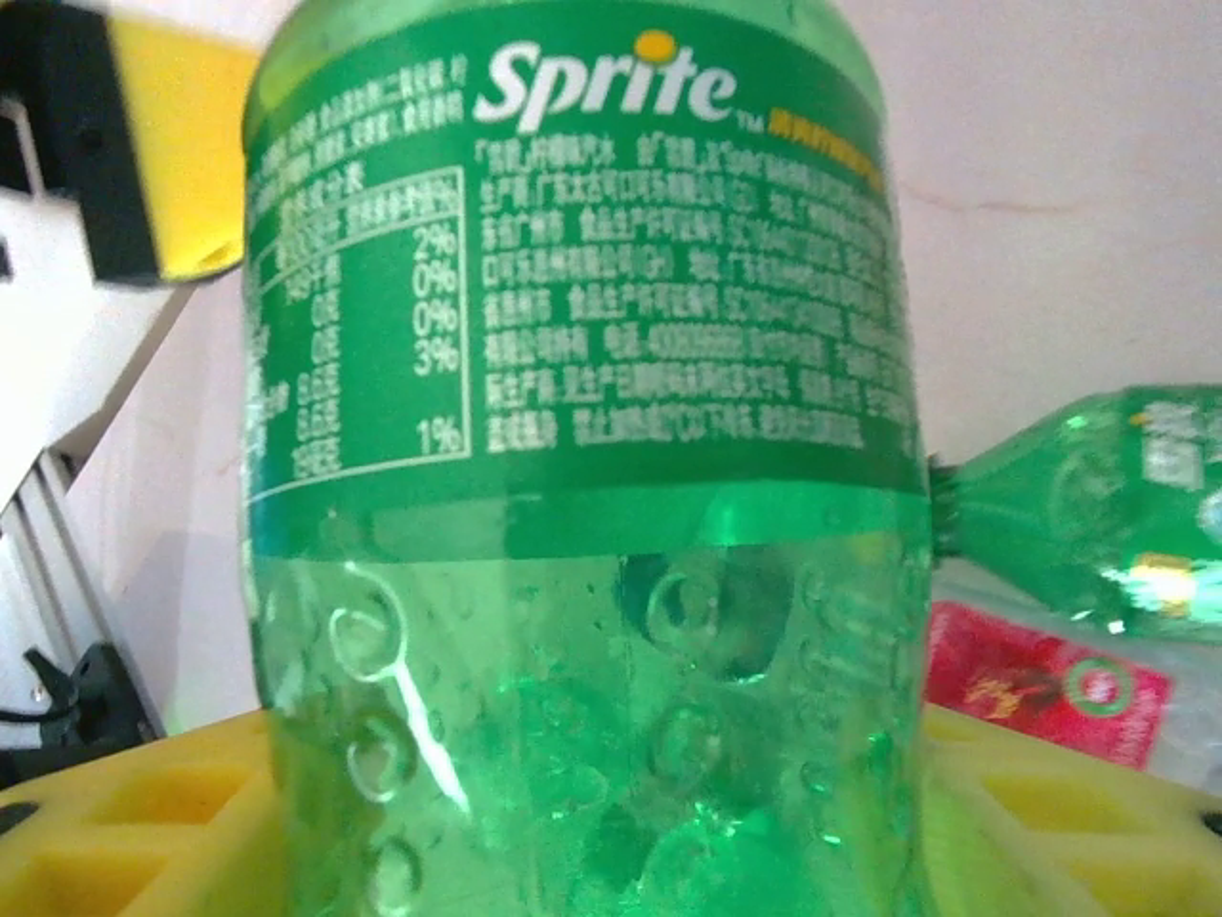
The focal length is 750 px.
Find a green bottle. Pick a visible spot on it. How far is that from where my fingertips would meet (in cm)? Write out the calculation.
Where the fingertips would meet: pixel (618, 727), depth ≈ 9.4 cm
Green bottle: pixel (587, 497), depth ≈ 5.4 cm
Forward = object depth - fingertip depth = 5.4 - 9.4 = -4.0 cm
Right of the fingertips ≈ -0.3 cm
Down from the fingertips ≈ -3.1 cm
Distance = √(forward² + right² + down²) = √((-4.0)² + (-0.3)² + (-3.1)²) = 5.1 cm
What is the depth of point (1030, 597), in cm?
18.8
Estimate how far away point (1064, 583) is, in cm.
17.6
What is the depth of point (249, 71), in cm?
16.7
